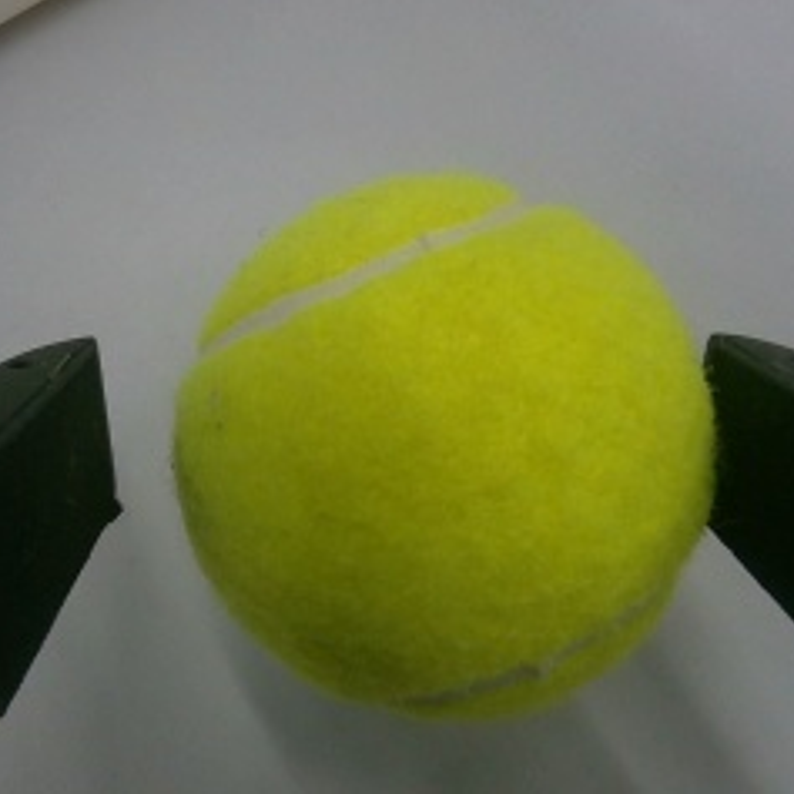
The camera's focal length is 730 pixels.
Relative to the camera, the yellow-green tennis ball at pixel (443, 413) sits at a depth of 7 centimeters.
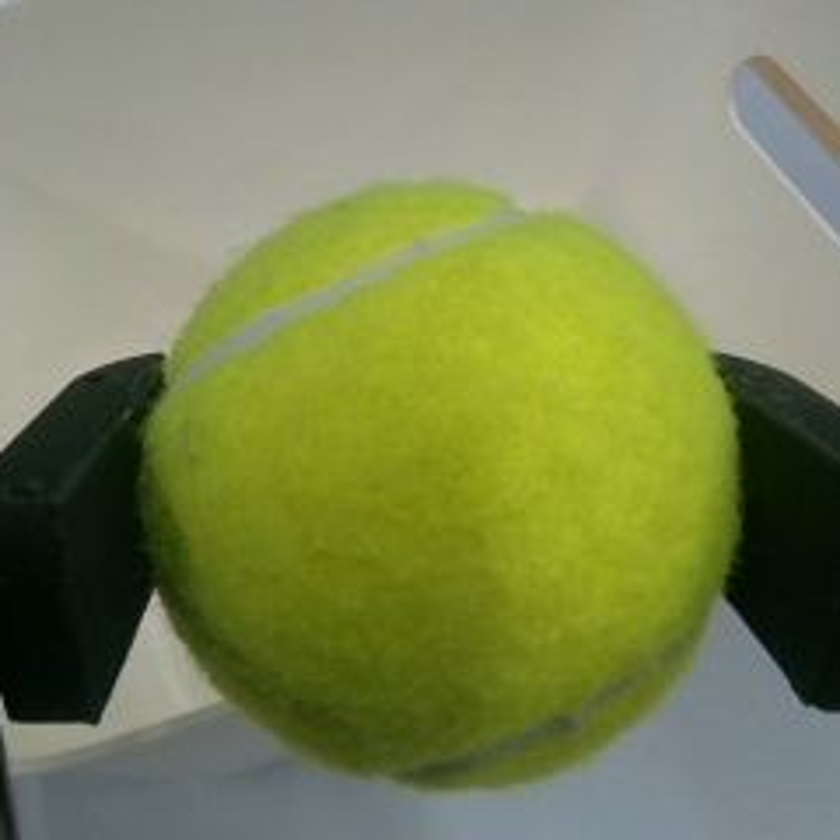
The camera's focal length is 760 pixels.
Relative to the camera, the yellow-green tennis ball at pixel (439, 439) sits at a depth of 7 centimeters.
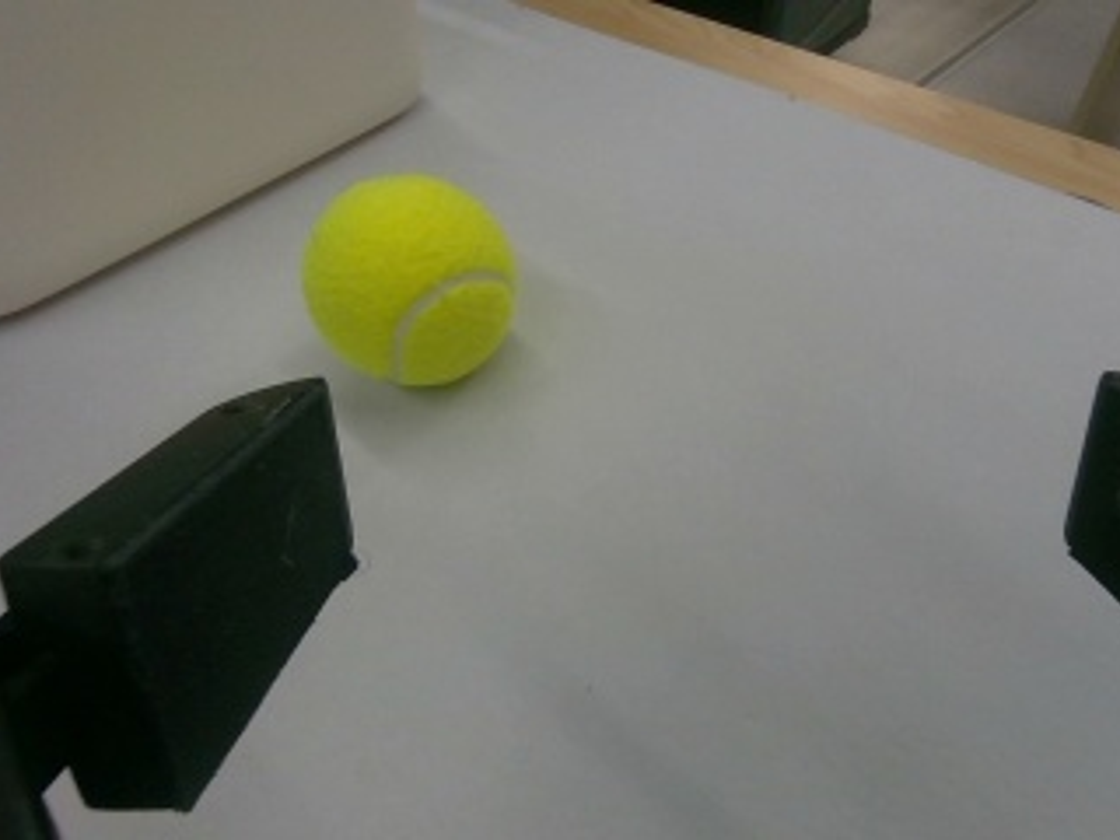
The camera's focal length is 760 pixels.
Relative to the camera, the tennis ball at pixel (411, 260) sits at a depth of 22 centimeters.
